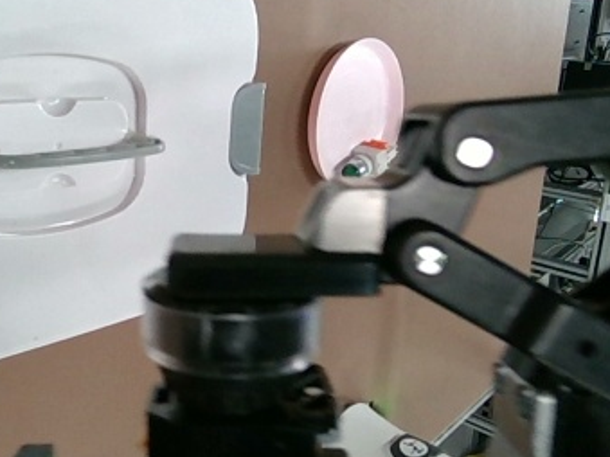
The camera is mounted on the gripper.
Query: For the surface at column 414, row 403 and the surface at column 202, row 398, how much farther from the camera is the first?
Result: by 107.9 cm
Query: For this image, determine the depth of the surface at column 155, row 6.
Result: The surface at column 155, row 6 sits about 40.6 cm away.
Query: Depth reading at the surface at column 146, row 308?
Result: The surface at column 146, row 308 sits about 14.5 cm away.
Query: Which object, the surface at column 270, row 222 or the surface at column 322, row 286, has more distance to the camera?
Result: It would be the surface at column 270, row 222.
